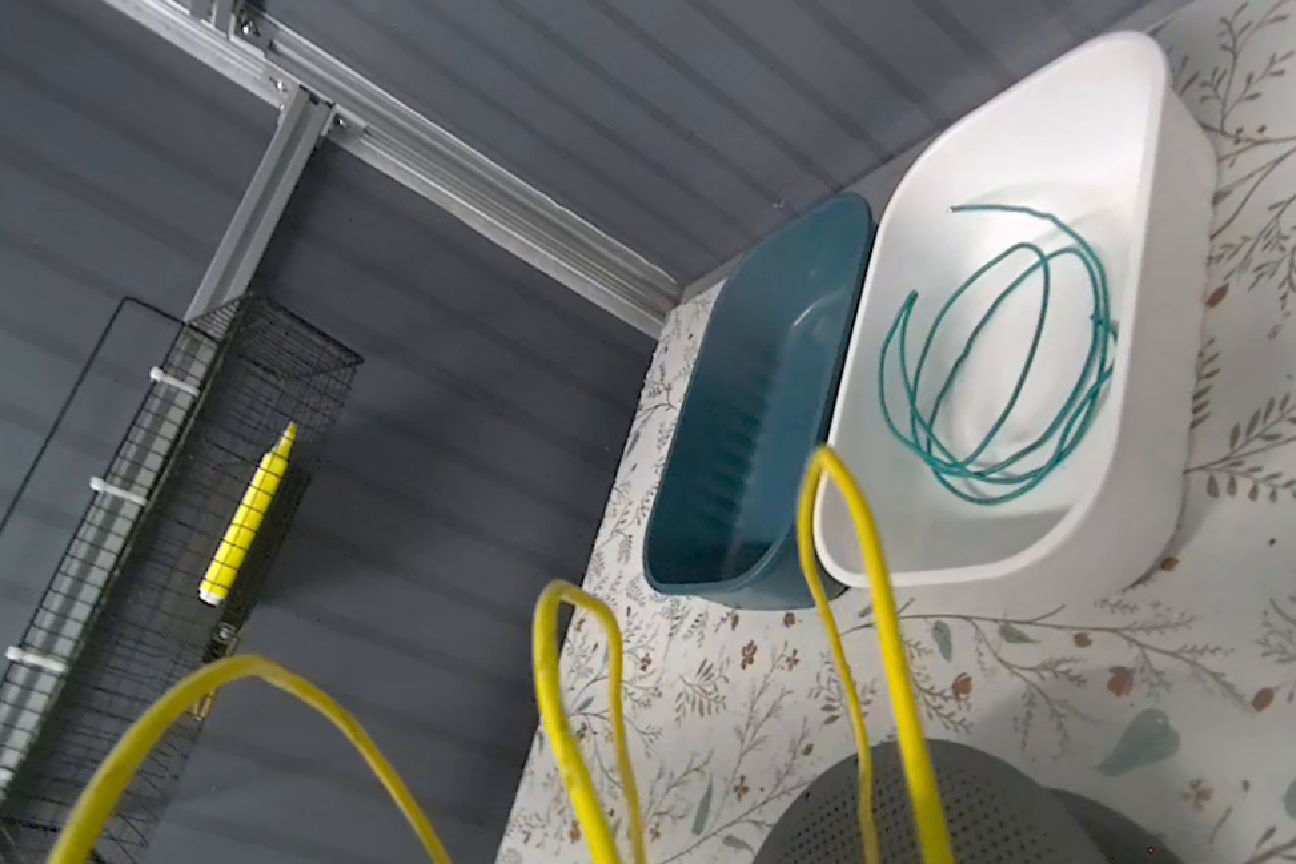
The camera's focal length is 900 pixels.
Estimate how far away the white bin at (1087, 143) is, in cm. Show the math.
Physical size ≈ 16.9 cm
Edge pixels: (859, 301), (1198, 338)
Size in pixels = sqrt((1198 - 859)^2 + (338 - 301)^2) = 341 px
Depth = focal length * physical size / size in pixels = 900 * 16.9 / 341 = 44.6 cm
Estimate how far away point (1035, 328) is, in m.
0.457
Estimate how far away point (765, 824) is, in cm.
49.3
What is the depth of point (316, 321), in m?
0.785
